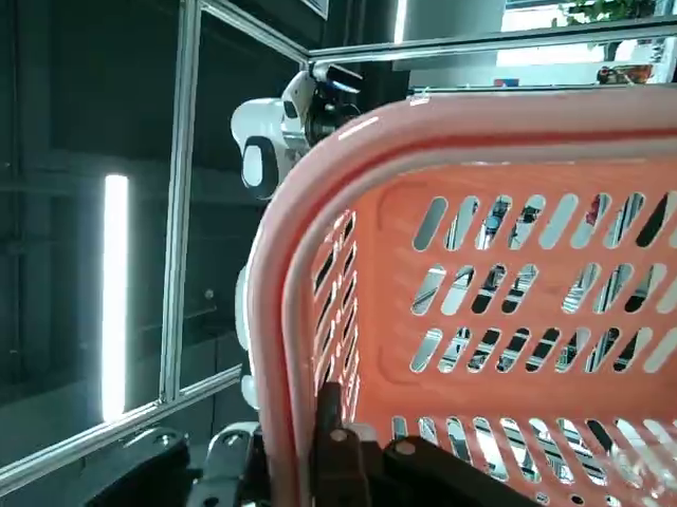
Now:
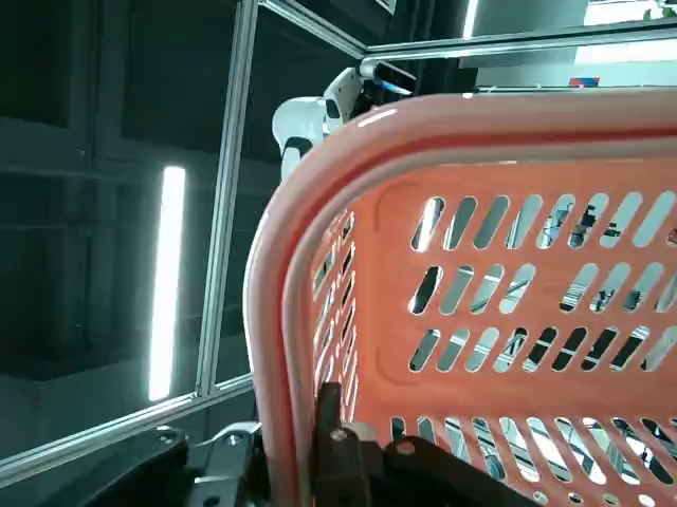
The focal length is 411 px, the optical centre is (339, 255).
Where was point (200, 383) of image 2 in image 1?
[164, 390]
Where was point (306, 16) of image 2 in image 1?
[247, 20]
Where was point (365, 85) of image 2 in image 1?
[318, 86]
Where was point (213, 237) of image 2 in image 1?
[168, 241]
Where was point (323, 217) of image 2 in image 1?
moved
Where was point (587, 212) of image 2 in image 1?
hidden
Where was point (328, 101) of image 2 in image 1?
[286, 103]
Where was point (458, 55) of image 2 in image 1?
[394, 58]
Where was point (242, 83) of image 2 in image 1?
[190, 88]
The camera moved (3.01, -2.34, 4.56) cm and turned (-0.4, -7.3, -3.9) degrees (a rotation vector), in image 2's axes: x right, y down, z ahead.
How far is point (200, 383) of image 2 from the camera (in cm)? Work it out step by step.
Match in image 1: (164, 390)
Lens distortion: small
With the camera's turn undone = (164, 390) rotated by (0.4, 7.3, 3.9) degrees = (215, 371)
Disparity in x = 215 - 200 = 15 px
Pixels from centre = 215 - 339 = -124 px
Depth = (focal length * move right - pixels from centre * move ahead) / disparity = (411 * 3.01 - (-124) * 4.56) / 15 = (1237.11 - (-565.44)) / 15 = 1802.55 / 15 = 120.2 cm
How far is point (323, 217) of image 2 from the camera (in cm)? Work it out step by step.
Match in image 1: it moved, so can't triangulate
Depth ≈ 9.3 cm
